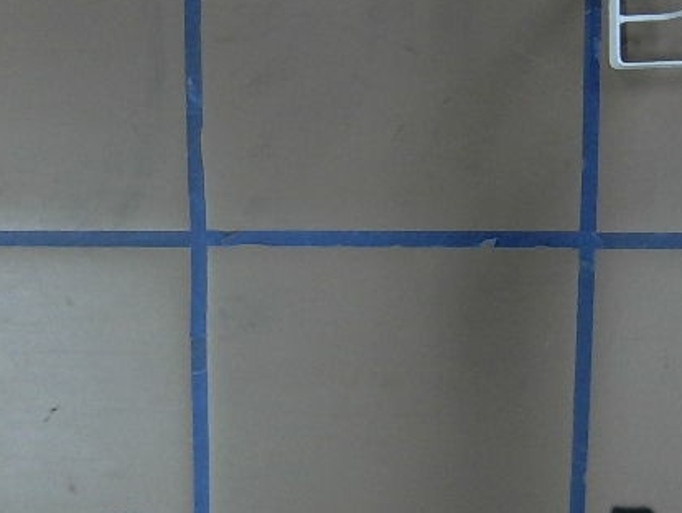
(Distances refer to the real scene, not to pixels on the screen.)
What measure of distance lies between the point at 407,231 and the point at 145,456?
21.8 cm

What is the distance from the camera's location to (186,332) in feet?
1.56

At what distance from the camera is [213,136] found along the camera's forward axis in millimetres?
462

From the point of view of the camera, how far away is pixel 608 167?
46.6 centimetres

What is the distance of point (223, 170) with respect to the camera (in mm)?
464

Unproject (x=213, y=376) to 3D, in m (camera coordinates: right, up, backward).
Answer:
(-0.080, -0.075, -0.479)

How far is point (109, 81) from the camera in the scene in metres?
0.46

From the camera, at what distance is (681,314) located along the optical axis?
477 millimetres

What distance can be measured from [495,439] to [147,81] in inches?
12.10

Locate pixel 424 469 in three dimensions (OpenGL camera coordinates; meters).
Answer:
(0.052, -0.134, -0.486)

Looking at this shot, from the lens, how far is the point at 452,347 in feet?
1.57

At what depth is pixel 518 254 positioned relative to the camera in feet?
1.55

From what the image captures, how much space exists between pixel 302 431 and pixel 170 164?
0.18 m

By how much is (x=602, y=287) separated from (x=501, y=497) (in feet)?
0.48

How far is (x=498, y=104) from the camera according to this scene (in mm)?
461

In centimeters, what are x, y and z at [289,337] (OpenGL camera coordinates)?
(-3.2, -5.0, -47.6)

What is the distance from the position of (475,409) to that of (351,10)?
0.836 ft

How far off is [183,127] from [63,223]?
0.10 m
